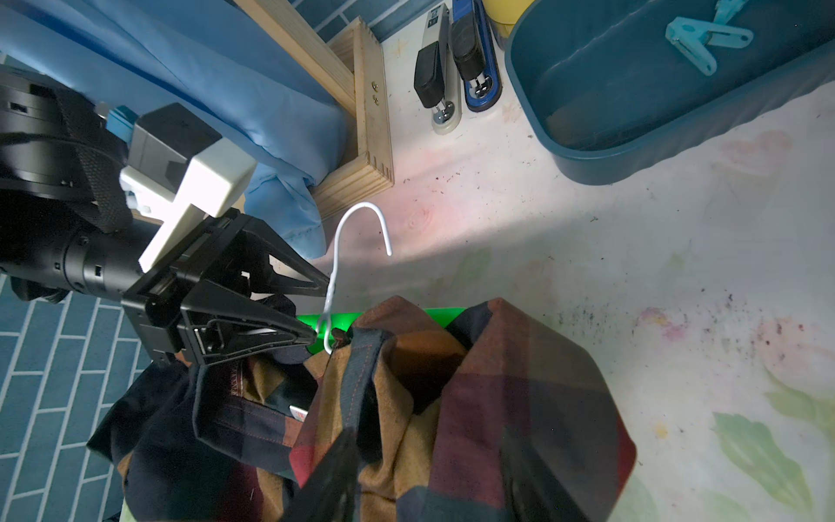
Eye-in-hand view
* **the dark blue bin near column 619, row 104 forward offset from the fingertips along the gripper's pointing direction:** 23.8 cm.
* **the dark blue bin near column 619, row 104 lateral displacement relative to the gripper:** 17.5 cm right.
